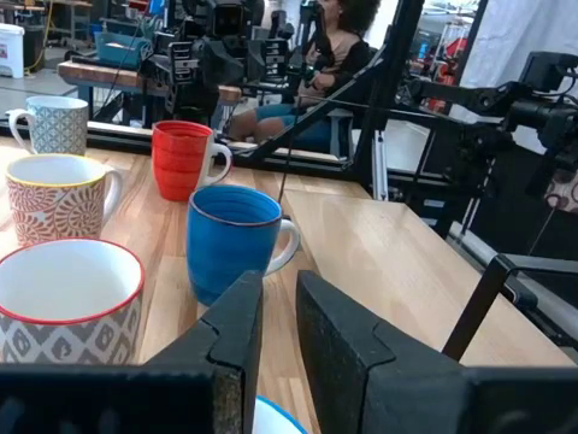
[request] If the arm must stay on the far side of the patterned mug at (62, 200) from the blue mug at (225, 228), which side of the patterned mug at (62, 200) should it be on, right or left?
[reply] Left.
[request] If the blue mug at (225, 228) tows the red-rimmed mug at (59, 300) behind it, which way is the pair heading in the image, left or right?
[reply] Right.
